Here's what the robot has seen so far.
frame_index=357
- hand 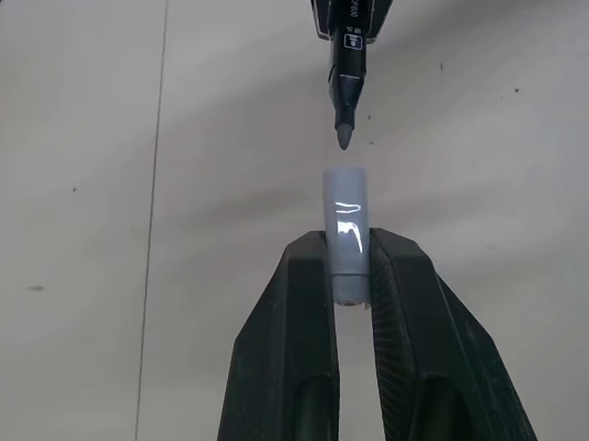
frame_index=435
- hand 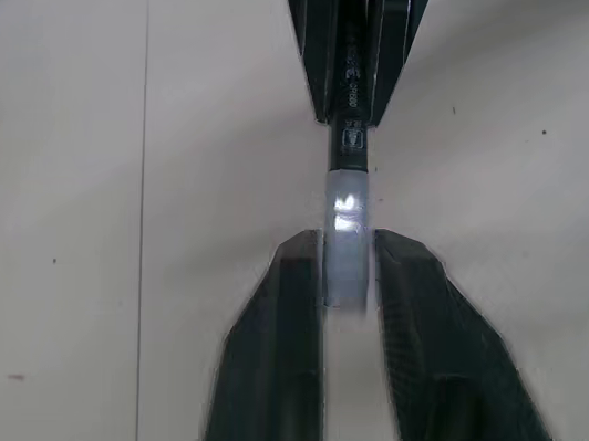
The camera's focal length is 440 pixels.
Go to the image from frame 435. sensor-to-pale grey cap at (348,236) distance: 3.6 in.
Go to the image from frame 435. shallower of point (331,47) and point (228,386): Point (228,386).
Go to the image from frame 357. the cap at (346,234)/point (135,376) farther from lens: Point (135,376).
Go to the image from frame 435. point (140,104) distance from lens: 12.2 in.
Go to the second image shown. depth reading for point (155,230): 9.9 in.
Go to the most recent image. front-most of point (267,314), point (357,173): Point (267,314).
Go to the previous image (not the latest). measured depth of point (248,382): 2.4 in.
